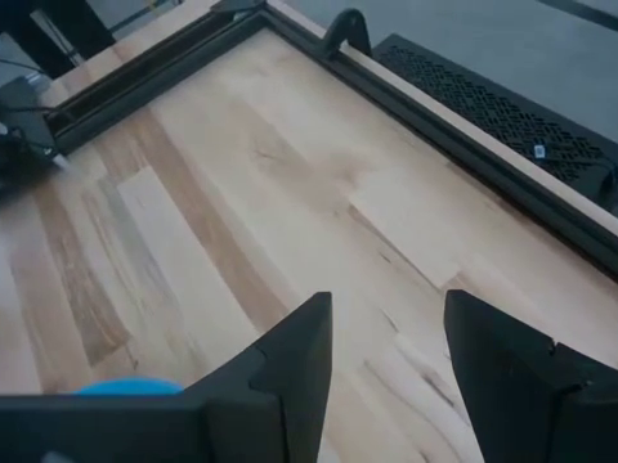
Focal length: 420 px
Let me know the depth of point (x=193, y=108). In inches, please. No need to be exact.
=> Somewhere near 21 in.
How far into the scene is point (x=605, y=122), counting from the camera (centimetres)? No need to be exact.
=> That's 130 cm.
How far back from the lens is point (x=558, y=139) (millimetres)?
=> Approximately 652 mm.
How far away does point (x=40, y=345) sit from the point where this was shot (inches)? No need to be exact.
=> The camera is 16 in from point (x=40, y=345).
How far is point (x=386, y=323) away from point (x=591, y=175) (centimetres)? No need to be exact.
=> Estimated: 49 cm.
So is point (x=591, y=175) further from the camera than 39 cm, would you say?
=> yes
